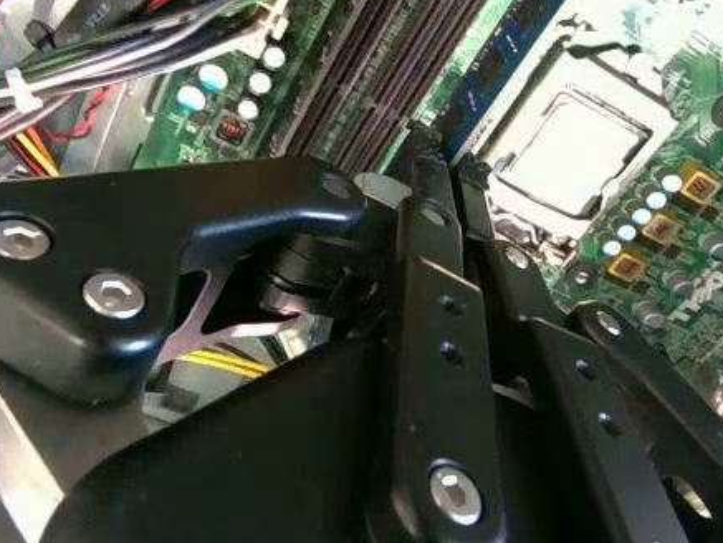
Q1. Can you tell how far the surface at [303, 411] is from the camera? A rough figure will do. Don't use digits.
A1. Seventy-four millimetres.

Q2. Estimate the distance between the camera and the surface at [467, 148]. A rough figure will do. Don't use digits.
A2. One hundred fifty-nine millimetres.

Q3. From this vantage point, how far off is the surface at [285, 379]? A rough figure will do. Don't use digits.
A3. Seventy-eight millimetres.

